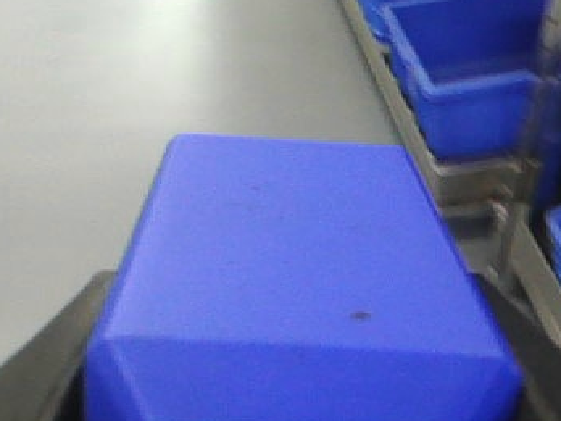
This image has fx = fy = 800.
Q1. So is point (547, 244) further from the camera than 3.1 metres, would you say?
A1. No

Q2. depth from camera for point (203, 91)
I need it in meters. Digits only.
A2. 2.04

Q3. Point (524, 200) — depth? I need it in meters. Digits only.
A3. 1.38

